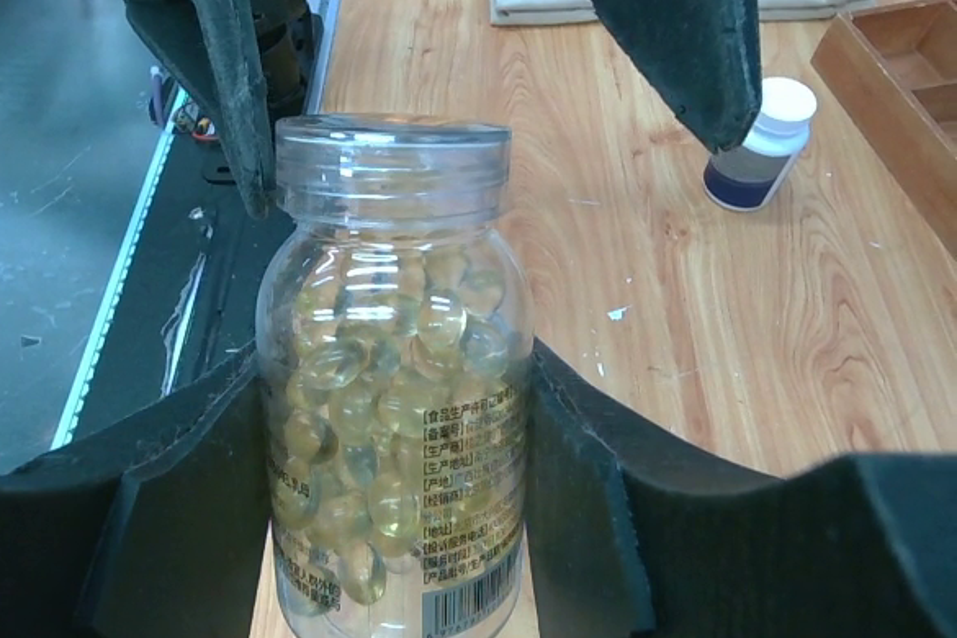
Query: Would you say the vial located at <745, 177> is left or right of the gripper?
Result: Right.
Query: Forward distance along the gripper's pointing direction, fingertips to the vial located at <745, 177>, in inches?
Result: 9.5 inches.
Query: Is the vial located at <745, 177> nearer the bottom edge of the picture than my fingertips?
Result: No.
